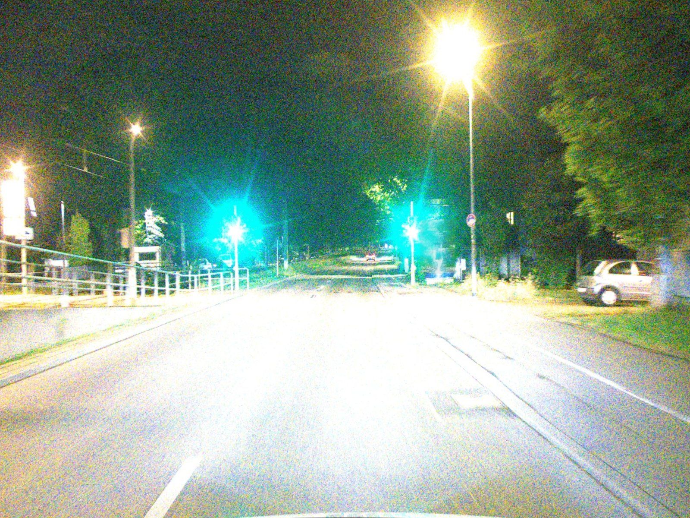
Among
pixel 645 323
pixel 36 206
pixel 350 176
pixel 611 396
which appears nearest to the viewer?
pixel 611 396

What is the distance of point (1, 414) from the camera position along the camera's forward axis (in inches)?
269

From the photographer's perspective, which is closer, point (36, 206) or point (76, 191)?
point (76, 191)

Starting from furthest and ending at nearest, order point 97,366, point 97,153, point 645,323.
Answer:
point 97,153
point 645,323
point 97,366

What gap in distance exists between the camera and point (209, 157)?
211 feet

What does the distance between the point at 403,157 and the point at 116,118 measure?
2006cm

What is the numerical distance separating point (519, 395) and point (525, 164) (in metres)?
55.1

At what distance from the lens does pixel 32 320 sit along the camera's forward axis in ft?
34.2

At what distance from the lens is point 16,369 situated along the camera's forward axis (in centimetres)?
892

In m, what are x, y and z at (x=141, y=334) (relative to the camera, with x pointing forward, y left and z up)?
(13.85, 4.04, -1.43)

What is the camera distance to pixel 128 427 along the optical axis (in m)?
6.35

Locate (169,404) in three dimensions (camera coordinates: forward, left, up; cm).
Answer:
(740, 186, -147)

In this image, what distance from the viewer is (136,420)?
6.62 m

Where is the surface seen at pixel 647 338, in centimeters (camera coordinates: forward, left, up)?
(1102, -479, -120)

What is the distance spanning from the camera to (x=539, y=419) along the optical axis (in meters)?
6.63

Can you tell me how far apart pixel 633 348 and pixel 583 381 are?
2.96m

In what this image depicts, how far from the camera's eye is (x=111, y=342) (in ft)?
40.1

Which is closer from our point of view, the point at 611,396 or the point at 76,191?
the point at 611,396

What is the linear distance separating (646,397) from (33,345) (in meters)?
8.39

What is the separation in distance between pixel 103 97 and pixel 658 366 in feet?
129

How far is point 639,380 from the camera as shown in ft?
26.8

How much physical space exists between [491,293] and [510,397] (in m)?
16.1

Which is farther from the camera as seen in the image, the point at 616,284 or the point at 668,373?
the point at 616,284
